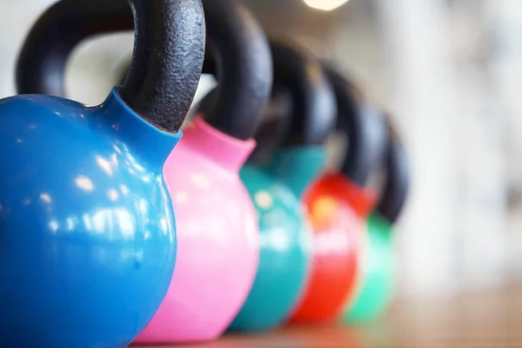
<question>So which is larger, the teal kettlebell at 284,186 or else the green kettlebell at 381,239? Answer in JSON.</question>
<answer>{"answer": "teal kettlebell"}</answer>
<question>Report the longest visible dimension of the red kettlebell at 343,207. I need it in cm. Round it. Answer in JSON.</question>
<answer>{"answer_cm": 21}</answer>
